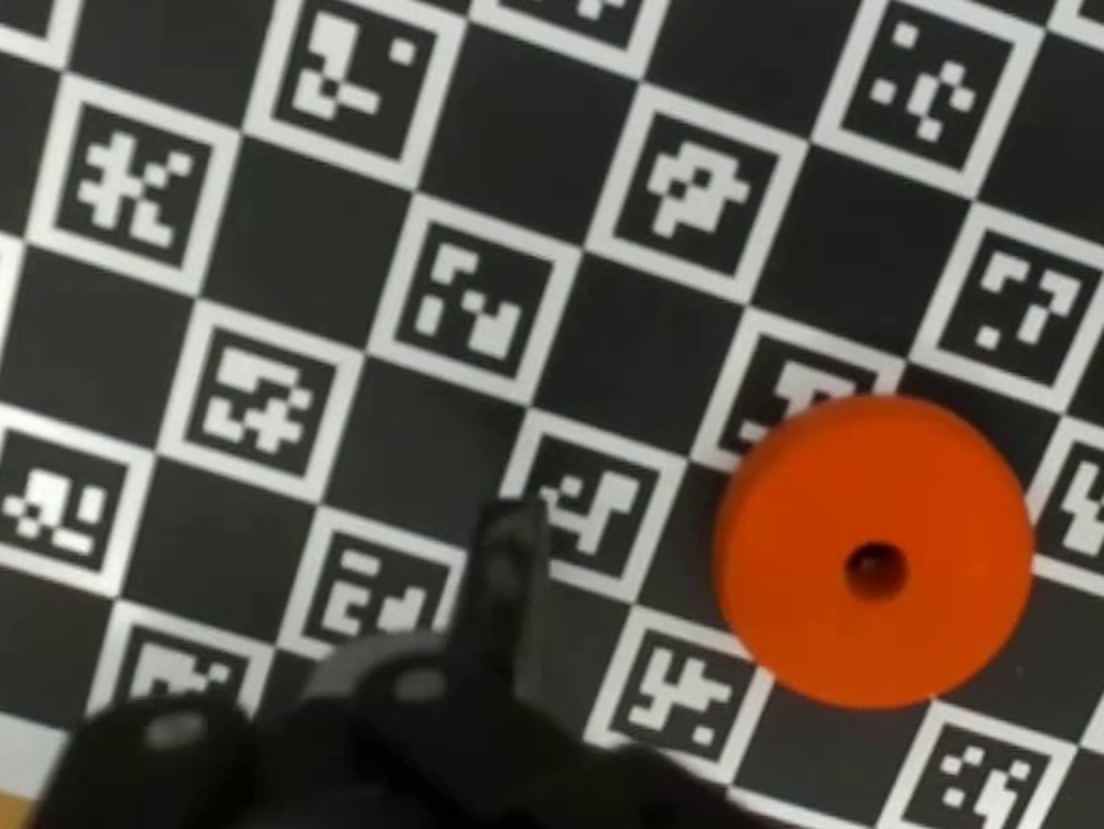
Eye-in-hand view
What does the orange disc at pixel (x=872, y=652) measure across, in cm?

Approx. 3.7cm

